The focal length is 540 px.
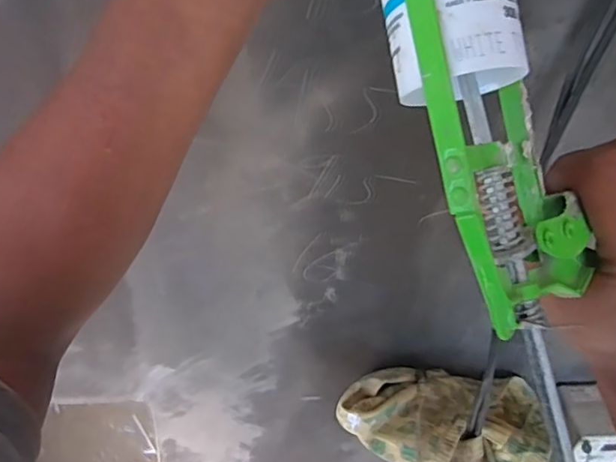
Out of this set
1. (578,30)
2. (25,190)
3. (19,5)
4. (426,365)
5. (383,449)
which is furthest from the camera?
(426,365)

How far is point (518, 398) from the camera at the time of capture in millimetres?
742

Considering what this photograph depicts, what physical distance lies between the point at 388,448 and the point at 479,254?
0.483 metres

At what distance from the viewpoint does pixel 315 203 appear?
1.696 ft

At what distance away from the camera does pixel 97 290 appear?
30.0cm

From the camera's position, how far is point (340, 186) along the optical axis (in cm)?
50.5

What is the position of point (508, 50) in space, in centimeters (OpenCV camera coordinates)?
(7.1, -6.4, 19.1)

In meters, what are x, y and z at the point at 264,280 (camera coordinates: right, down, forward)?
(-0.047, 0.052, 0.582)

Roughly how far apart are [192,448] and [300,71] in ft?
2.029

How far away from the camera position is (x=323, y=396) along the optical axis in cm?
72.1

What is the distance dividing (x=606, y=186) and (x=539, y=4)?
241mm

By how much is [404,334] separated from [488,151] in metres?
0.463

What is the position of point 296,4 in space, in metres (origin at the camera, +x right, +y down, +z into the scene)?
(-0.009, -0.165, 0.388)

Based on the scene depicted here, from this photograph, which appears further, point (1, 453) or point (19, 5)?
point (19, 5)

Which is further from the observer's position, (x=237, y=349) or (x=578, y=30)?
(x=237, y=349)

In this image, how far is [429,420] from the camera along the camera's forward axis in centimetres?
61.8

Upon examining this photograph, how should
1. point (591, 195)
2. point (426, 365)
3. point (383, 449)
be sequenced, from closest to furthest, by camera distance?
1. point (591, 195)
2. point (383, 449)
3. point (426, 365)

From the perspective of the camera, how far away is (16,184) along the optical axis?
0.258m

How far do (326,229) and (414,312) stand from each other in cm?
15.2

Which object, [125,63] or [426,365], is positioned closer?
[125,63]

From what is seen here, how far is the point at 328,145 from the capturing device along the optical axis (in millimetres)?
473

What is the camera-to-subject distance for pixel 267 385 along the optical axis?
2.345 feet

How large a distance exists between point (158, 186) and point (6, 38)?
8.16 inches
